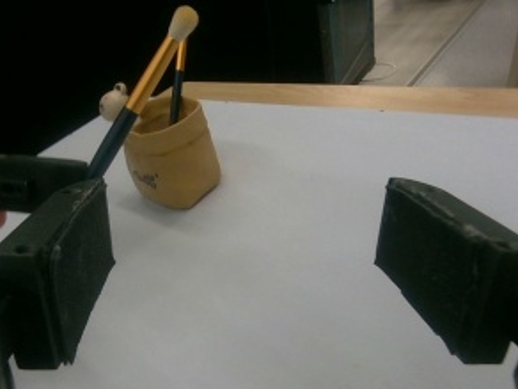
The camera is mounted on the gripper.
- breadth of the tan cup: 7.5 centimeters
